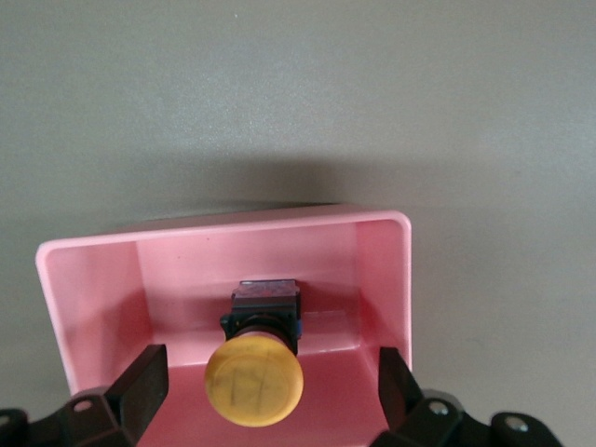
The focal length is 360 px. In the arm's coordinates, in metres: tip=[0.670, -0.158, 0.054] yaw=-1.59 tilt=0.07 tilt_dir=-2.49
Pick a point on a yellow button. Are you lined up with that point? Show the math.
Yellow button: pixel (253, 382)
Where the gripper would land: (276, 356)
Gap right in the picture ≈ -0.008 m
Gap up in the picture ≈ 0.004 m
Picture right, in the arm's axes = (cos(yaw), sin(yaw)) = (cos(-1.59), sin(-1.59)) = (-0.019, -1.000)
Picture up, in the arm's axes = (-sin(yaw), cos(yaw)) = (1.000, -0.019)
Move = gap right * picture right + gap up * picture up = -0.008 * (-0.019, -1.000) + 0.004 * (1.000, -0.019) = (0.004, 0.008) m
New position = tip + move = (0.670, -0.158) + (0.004, 0.008) = (0.674, -0.150) m
Distance to move = sqrt(0.004^2 + 0.008^2) = 0.009 m
Lined up (within 0.02 m)? 0.009 < 0.02, so yes
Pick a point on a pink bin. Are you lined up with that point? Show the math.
Pink bin: pixel (224, 224)
Where the gripper would land: (276, 356)
Gap right in the picture ≈ -0.019 m
Gap up in the picture ≈ 0.062 m
Picture right, in the arm's axes = (cos(yaw), sin(yaw)) = (cos(-1.59), sin(-1.59)) = (-0.019, -1.000)
Picture up, in the arm's axes = (-sin(yaw), cos(yaw)) = (1.000, -0.019)
Move = gap right * picture right + gap up * picture up = -0.019 * (-0.019, -1.000) + 0.062 * (1.000, -0.019) = (0.062, 0.018) m
New position = tip + move = (0.670, -0.158) + (0.062, 0.018) = (0.732, -0.140) m
Distance to move = sqrt(0.062^2 + 0.018^2) = 0.065 m
Lined up (within 0.02 m)? 0.065 >= 0.02, so no
